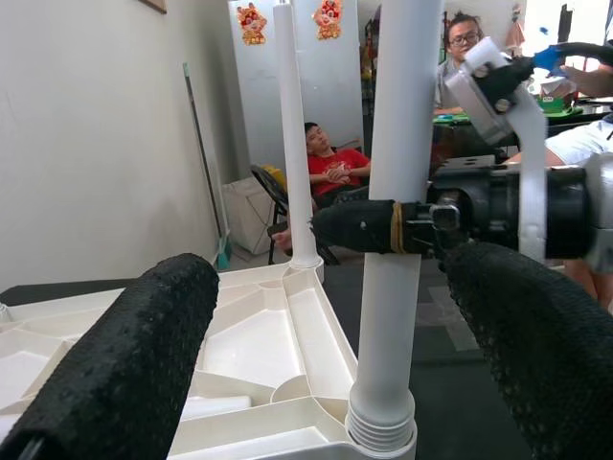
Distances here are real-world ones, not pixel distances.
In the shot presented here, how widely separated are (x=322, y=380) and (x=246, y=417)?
0.286 feet

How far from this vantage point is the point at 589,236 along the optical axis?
18.0 centimetres

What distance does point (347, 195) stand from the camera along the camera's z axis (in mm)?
234

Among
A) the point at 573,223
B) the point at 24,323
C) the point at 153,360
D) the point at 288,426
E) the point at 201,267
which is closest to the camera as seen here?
the point at 153,360

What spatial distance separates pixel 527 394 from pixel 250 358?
1.256ft

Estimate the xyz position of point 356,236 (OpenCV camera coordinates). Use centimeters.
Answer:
(2.5, 0.4, 20.8)

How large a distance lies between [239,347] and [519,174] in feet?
1.145

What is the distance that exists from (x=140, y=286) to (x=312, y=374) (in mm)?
335

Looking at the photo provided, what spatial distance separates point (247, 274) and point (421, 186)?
0.393m

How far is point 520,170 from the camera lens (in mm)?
185

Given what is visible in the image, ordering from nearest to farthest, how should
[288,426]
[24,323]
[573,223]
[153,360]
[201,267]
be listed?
[153,360]
[201,267]
[573,223]
[288,426]
[24,323]

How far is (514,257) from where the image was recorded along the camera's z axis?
0.082 m

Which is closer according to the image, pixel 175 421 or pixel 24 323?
pixel 175 421

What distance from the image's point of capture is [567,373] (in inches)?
2.42

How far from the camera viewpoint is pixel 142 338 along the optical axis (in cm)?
6.4

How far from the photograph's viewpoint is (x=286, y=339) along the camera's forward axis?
0.448 metres

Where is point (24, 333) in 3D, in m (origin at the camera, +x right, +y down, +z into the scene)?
(-0.357, 0.130, 0.485)

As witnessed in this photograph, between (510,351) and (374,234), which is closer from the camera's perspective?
(510,351)

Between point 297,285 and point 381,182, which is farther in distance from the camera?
point 297,285

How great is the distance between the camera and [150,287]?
75 mm

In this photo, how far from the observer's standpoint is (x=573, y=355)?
0.061 meters

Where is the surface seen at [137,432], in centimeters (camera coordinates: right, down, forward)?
(-2.7, 3.2, 6.0)

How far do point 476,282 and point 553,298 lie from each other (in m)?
0.019
